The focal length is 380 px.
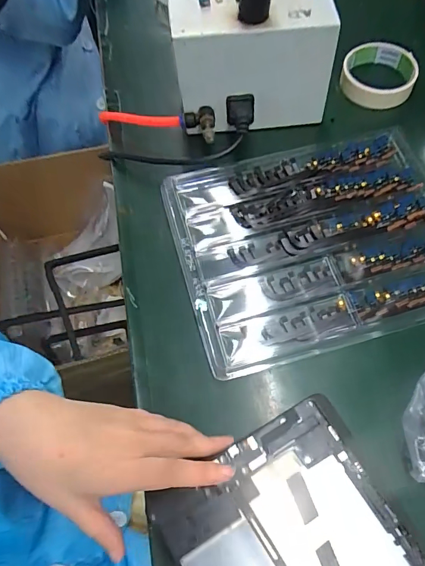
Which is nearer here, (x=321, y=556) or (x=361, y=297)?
(x=321, y=556)

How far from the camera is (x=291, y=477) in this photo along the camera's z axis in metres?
0.261

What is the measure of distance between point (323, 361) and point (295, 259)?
0.103 meters

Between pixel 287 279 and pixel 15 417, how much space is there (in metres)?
0.249

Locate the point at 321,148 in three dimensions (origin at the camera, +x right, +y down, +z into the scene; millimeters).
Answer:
(123, -143, 441)

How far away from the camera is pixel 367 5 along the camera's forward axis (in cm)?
119.6

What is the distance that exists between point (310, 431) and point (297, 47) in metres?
0.359

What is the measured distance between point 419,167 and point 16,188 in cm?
69.5

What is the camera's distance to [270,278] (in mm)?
367

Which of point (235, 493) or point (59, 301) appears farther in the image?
point (59, 301)

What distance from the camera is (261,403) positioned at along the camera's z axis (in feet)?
1.036

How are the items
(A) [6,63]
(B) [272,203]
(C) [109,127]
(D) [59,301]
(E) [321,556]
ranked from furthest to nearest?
(A) [6,63] → (D) [59,301] → (C) [109,127] → (B) [272,203] → (E) [321,556]

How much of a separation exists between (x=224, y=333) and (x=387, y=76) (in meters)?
0.408

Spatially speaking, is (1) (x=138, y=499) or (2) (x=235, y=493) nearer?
(2) (x=235, y=493)

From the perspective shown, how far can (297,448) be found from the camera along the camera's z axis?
27.0 cm

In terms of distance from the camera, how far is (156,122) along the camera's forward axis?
1.494 ft

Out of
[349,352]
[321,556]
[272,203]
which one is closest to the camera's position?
[321,556]

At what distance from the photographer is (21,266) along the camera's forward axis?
77.1 centimetres

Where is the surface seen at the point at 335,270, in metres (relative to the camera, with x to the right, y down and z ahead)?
(0.121, -0.009, 0.369)

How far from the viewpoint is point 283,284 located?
0.366 metres

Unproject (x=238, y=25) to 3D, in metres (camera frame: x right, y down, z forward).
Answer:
(0.028, -0.229, 0.389)

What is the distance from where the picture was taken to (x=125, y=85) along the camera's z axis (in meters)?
0.574

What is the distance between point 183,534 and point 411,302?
0.280 m
